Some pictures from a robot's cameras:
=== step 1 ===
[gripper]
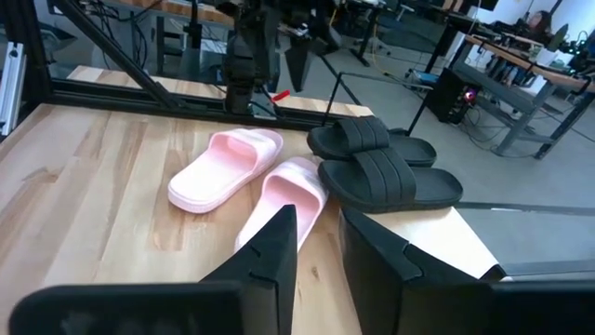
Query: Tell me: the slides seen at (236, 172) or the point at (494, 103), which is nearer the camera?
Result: The slides seen at (236, 172).
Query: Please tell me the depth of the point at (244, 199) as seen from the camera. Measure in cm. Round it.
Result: 49cm.
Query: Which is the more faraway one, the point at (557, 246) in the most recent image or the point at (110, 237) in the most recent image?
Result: The point at (557, 246) in the most recent image.
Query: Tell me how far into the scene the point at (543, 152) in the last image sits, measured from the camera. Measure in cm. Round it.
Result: 308cm.
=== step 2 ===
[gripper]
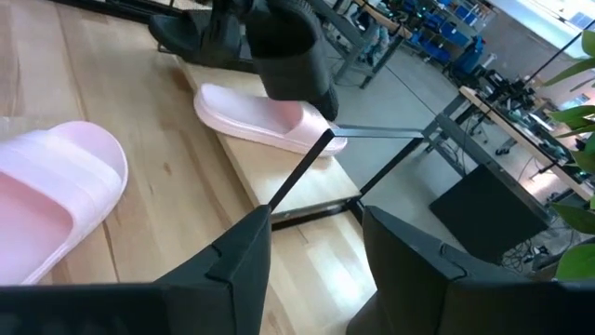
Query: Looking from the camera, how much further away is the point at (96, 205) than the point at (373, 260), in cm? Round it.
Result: 17cm.
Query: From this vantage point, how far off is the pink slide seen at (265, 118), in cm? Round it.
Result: 45cm.
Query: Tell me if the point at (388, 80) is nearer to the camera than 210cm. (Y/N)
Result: N.
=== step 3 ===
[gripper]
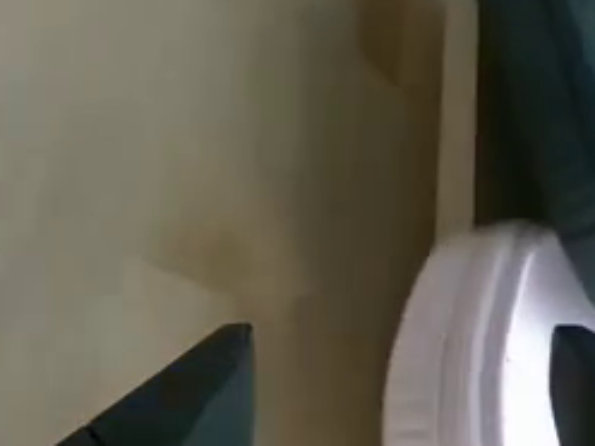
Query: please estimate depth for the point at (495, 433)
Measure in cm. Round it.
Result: 14cm.
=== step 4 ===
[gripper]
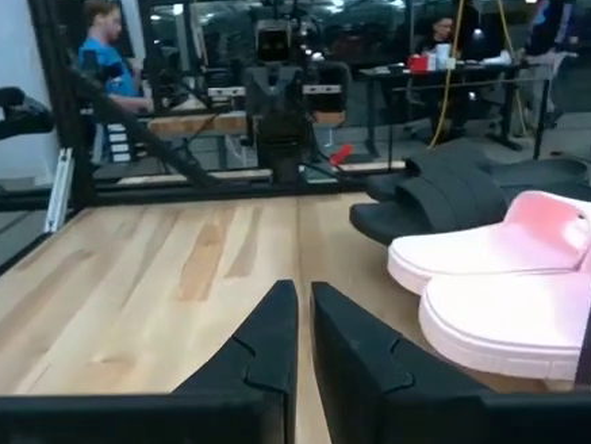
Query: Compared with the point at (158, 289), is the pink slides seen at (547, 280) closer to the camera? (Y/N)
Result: Y.
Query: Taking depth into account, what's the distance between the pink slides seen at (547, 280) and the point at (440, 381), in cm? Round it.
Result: 34cm.
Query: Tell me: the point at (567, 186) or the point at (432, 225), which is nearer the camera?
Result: The point at (432, 225).
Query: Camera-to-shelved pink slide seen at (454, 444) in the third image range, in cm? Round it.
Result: 15cm.
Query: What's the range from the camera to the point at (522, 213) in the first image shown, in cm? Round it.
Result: 226cm.
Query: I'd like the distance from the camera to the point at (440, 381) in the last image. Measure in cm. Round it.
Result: 6cm.
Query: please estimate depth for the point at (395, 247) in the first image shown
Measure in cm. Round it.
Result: 7cm.
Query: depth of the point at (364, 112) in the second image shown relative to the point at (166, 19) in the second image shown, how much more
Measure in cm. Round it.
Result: 281cm.
